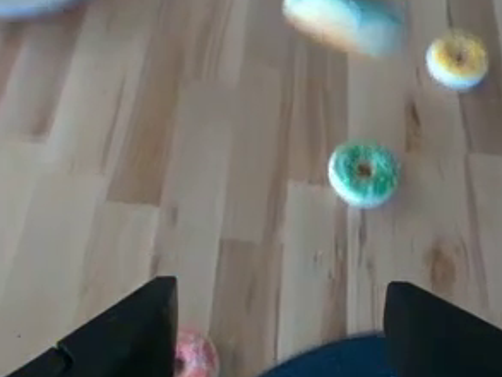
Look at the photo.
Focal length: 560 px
gripper aperture needed for the yellow frosted donut @ (454, 53)? Answer in mm. Answer: About 47 mm.
How far does the camera sit from the pink frosted donut @ (196, 353)? Answer in mm. Answer: About 328 mm.
